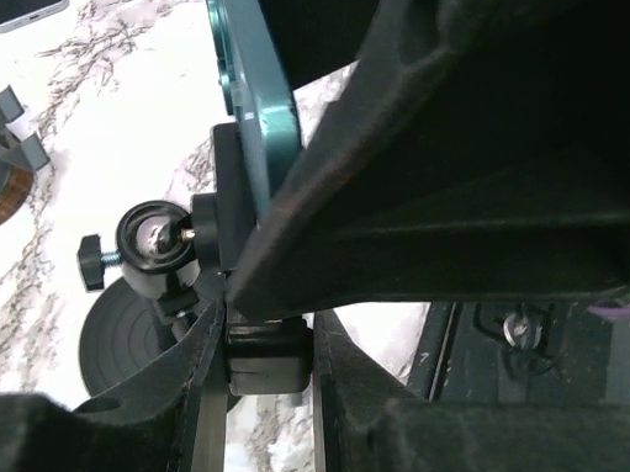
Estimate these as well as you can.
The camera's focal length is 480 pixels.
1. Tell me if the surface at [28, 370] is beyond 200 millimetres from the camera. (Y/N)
Y
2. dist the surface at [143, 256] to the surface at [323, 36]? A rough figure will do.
about 87 millimetres
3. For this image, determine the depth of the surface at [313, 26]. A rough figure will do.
about 140 millimetres
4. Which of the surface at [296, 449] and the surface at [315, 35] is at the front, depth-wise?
the surface at [315, 35]
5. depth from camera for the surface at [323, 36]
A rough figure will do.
about 143 millimetres
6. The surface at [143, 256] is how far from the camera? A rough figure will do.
about 152 millimetres
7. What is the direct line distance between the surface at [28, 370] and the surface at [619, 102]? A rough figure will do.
about 325 millimetres
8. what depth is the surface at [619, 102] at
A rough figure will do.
about 62 millimetres
